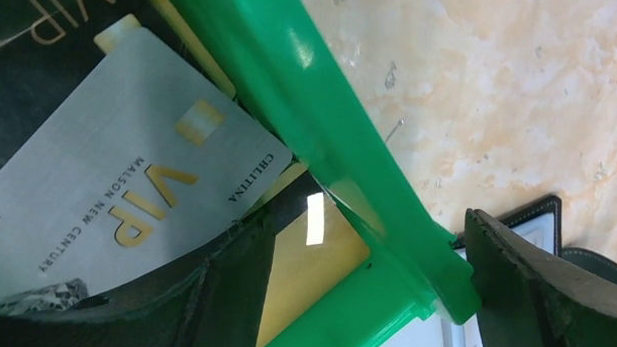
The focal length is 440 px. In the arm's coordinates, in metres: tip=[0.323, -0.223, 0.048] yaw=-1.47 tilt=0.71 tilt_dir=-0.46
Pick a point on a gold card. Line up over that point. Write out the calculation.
Gold card: at (311, 265)
Spot straight below the gripper: (367, 221)
Offset right in the picture ≈ -0.015 m
Offset up in the picture ≈ -0.026 m
Picture right, in the arm's axes = (cos(yaw), sin(yaw)) = (cos(-1.47), sin(-1.47)) = (0.101, -0.995)
Picture up, in the arm's axes = (-sin(yaw), cos(yaw)) = (0.995, 0.101)
Move = offset right × picture right + offset up × picture up = -0.015 × (0.101, -0.995) + (-0.026) × (0.995, 0.101) = (-0.027, 0.012) m
Goal = tip + move = (0.323, -0.223) + (-0.027, 0.012) = (0.296, -0.211) m
Distance to move = √((-0.027)² + 0.012²) = 0.030 m
Lined up already (within 0.02 m)? 0.030 ≥ 0.02, so no
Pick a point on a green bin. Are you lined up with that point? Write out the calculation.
Green bin: at (336, 154)
Spot straight below the gripper: (367, 221)
Offset right in the picture ≈ -0.028 m
Offset up in the picture ≈ 0.038 m
Picture right, in the arm's axes = (cos(yaw), sin(yaw)) = (cos(-1.47), sin(-1.47)) = (0.101, -0.995)
Picture up, in the arm's axes = (-sin(yaw), cos(yaw)) = (0.995, 0.101)
Move = offset right × picture right + offset up × picture up = -0.028 × (0.101, -0.995) + 0.038 × (0.995, 0.101) = (0.035, 0.032) m
Goal = tip + move = (0.323, -0.223) + (0.035, 0.032) = (0.358, -0.191) m
Distance to move = √(0.035² + 0.032²) = 0.047 m
Lined up (within 0.02 m)? 0.047 ≥ 0.02, so no
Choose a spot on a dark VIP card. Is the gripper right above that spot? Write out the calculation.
Dark VIP card: at (23, 13)
Spot straight below the gripper: (367, 221)
Offset right in the picture ≈ -0.087 m
Offset up in the picture ≈ 0.065 m
Picture right, in the arm's axes = (cos(yaw), sin(yaw)) = (cos(-1.47), sin(-1.47)) = (0.101, -0.995)
Picture up, in the arm's axes = (-sin(yaw), cos(yaw)) = (0.995, 0.101)
Move = offset right × picture right + offset up × picture up = -0.087 × (0.101, -0.995) + 0.065 × (0.995, 0.101) = (0.056, 0.093) m
Goal = tip + move = (0.323, -0.223) + (0.056, 0.093) = (0.379, -0.130) m
Distance to move = √(0.056² + 0.093²) = 0.109 m
Lined up (within 0.02 m)? 0.109 ≥ 0.02, so no
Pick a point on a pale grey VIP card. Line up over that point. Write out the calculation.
Pale grey VIP card: at (114, 195)
Spot straight below the gripper: (367, 221)
Offset right in the picture ≈ -0.074 m
Offset up in the picture ≈ 0.020 m
Picture right, in the arm's axes = (cos(yaw), sin(yaw)) = (cos(-1.47), sin(-1.47)) = (0.101, -0.995)
Picture up, in the arm's axes = (-sin(yaw), cos(yaw)) = (0.995, 0.101)
Move = offset right × picture right + offset up × picture up = -0.074 × (0.101, -0.995) + 0.020 × (0.995, 0.101) = (0.012, 0.076) m
Goal = tip + move = (0.323, -0.223) + (0.012, 0.076) = (0.335, -0.147) m
Distance to move = √(0.012² + 0.076²) = 0.077 m
Lined up already (within 0.02 m)? 0.077 ≥ 0.02, so no
